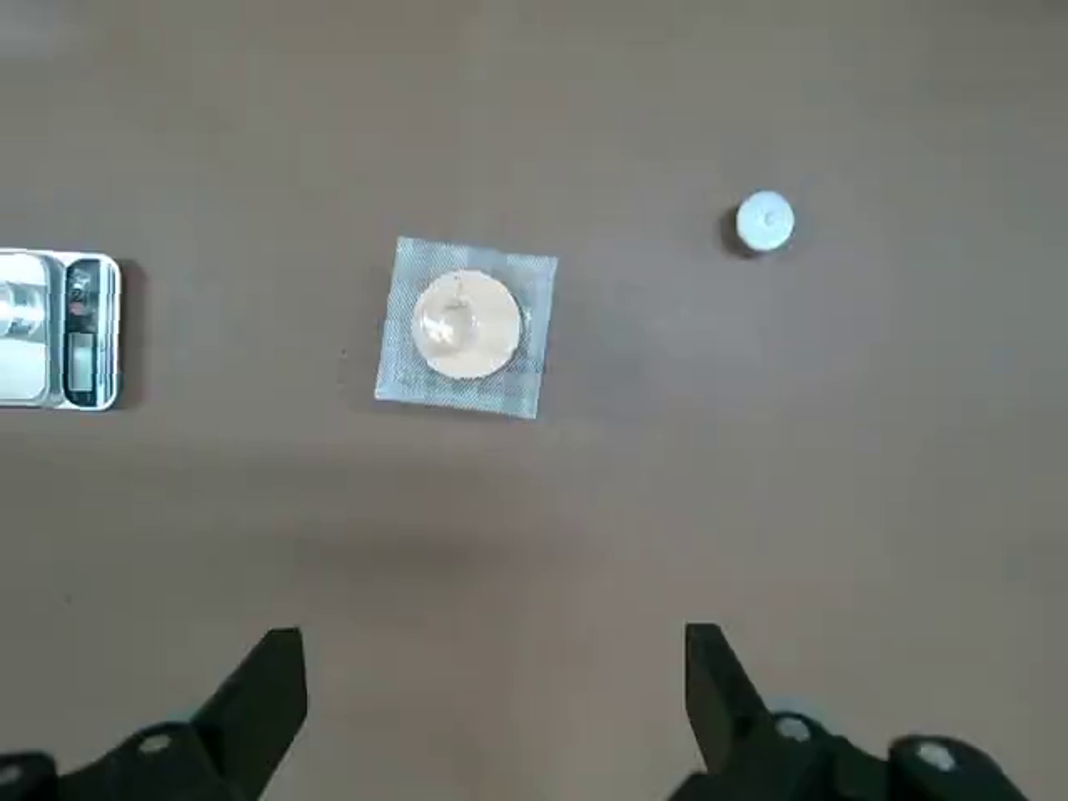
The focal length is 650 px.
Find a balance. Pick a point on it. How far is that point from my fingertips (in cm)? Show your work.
Where the fingertips would meet: pixel (500, 629), depth ≈ 15.6 cm
Balance: pixel (62, 327), depth ≈ 61.0 cm
Forward = object depth − fingertip depth = 61.0 − 15.6 = 45.4 cm
Right of the fingertips ≈ -44.3 cm
Down from the fingertips ≈ -12.7 cm
Total distance = √(forward² + right² + down²) = √(45.4² + (-44.3)² + (-12.7)²) = 64.7 cm
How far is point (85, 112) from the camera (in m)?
0.62
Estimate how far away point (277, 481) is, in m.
0.64
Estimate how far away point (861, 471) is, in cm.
62.6
